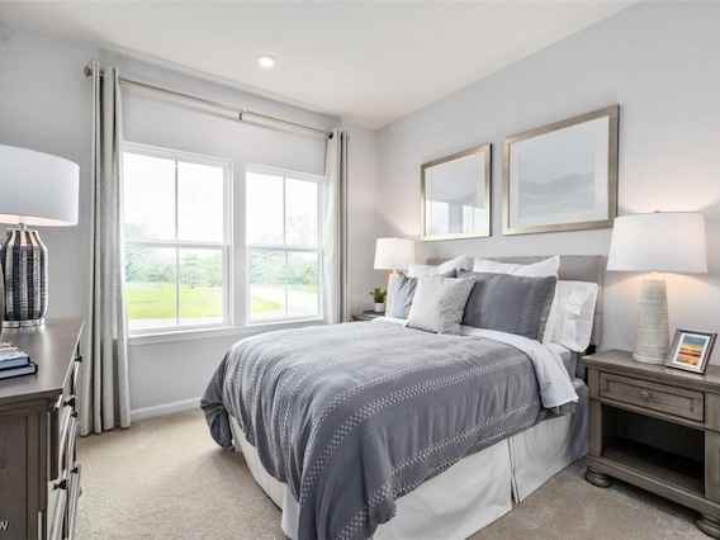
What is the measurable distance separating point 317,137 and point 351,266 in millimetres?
1439

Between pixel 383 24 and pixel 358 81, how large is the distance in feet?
2.57

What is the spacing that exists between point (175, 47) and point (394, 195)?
8.01 feet

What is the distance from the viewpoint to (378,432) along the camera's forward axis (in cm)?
135

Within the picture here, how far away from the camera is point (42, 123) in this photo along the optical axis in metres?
2.52

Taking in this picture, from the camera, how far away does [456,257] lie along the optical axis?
3.26 metres

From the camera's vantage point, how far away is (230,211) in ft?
11.1

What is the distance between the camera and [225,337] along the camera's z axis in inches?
131

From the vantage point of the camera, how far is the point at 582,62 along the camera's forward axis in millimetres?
2632

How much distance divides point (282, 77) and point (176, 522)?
10.4ft

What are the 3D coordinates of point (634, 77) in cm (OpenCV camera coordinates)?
(169, -119, 239)

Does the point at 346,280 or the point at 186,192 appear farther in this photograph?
the point at 346,280

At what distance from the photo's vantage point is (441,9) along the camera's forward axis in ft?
7.72

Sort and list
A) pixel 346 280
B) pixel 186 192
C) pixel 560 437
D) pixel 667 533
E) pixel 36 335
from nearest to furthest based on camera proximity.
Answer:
pixel 36 335
pixel 667 533
pixel 560 437
pixel 186 192
pixel 346 280

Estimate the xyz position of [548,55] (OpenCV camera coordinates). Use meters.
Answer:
(1.38, -1.59, 2.82)

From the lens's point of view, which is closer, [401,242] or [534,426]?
[534,426]

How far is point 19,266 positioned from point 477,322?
244 cm

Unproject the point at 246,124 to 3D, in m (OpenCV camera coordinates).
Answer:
(-1.06, -1.35, 3.43)

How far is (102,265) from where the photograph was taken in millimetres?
2623

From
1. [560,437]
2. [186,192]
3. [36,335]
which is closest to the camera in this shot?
[36,335]

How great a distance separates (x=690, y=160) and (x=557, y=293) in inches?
39.9

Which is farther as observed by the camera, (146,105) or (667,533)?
(146,105)

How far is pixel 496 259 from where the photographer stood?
10.2ft
